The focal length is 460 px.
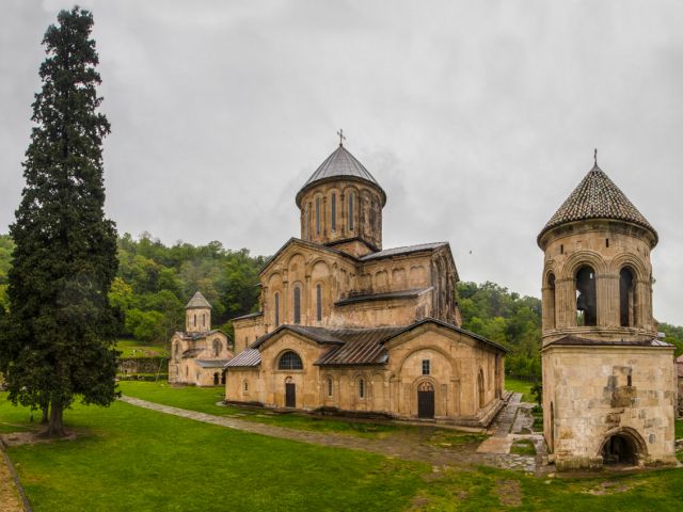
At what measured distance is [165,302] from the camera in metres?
75.1

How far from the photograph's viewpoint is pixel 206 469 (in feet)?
39.5

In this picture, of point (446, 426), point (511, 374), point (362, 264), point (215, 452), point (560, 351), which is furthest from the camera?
point (511, 374)

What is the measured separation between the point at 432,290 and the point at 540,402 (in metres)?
7.59

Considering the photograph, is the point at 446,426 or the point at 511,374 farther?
the point at 511,374

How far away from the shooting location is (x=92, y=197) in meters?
16.0

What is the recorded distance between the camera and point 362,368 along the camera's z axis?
20.7 m

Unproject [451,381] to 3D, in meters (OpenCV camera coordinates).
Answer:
(4.52, 5.13, 18.89)

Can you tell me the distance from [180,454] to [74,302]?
593 centimetres

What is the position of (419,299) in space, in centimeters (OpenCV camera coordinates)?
(396, 218, 2331)

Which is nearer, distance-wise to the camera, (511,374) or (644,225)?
(644,225)

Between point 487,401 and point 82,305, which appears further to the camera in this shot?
point 487,401

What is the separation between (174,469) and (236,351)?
2454cm

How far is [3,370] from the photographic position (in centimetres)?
1491

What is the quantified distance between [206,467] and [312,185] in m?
19.8

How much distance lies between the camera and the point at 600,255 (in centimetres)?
1209

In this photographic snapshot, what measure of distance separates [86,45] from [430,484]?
58.9 feet

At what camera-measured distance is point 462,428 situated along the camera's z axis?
18125 mm

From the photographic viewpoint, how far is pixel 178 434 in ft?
54.4

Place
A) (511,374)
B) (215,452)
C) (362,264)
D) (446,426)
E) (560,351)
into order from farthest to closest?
1. (511,374)
2. (362,264)
3. (446,426)
4. (215,452)
5. (560,351)

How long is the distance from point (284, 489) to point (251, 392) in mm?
14528

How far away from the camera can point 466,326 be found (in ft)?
217

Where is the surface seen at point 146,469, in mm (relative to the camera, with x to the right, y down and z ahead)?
(-5038, 5535, 11953)
